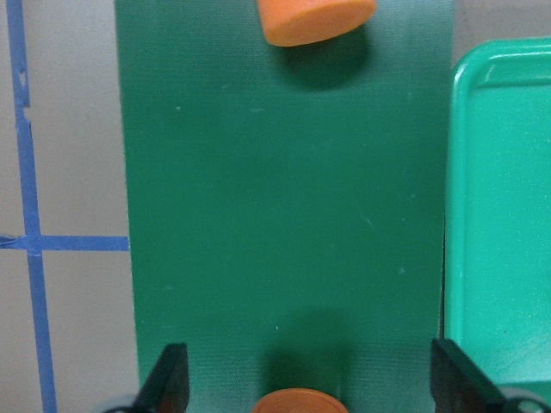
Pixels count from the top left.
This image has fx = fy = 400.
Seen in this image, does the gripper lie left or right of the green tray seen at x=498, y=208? Left
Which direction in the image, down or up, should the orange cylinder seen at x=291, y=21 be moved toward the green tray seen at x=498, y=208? Down
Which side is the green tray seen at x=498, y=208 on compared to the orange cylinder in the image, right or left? Right
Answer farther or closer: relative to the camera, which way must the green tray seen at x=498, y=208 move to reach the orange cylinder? Closer
